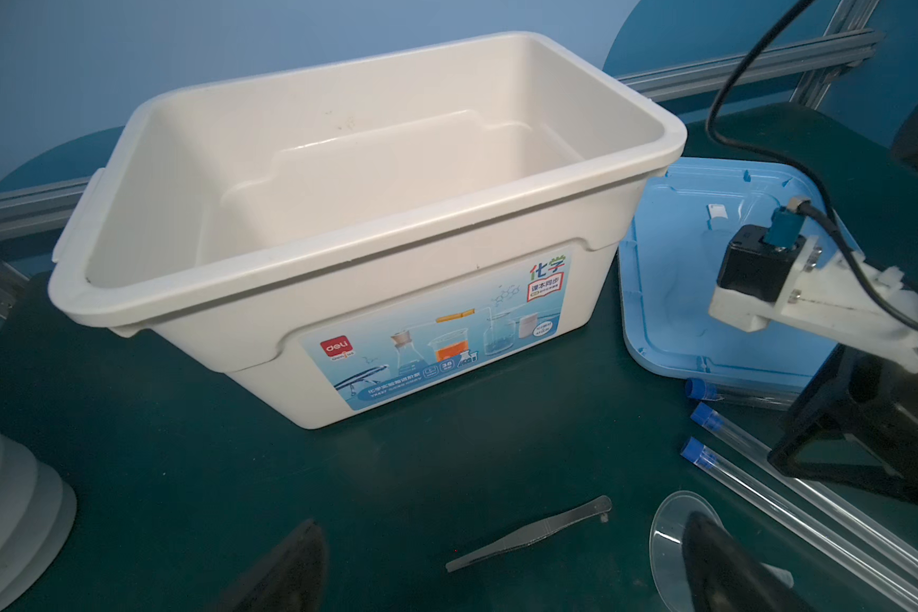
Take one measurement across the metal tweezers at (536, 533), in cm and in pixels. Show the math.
True size ≈ 11.8 cm
Edges: (447, 569), (612, 504)
Size in pixels = √((612 - 447)² + (569 - 504)²) = 177 px
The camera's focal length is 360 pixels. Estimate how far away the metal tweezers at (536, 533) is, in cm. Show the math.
Depth = focal length × true size / size in pixels = 360 × 11.8 / 177 = 24.0 cm
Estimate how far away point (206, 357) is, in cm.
18.7
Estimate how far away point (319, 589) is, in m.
0.09
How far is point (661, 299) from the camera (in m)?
0.35
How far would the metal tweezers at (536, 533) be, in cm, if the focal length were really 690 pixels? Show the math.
Depth = focal length × true size / size in pixels = 690 × 11.8 / 177 = 46.0 cm
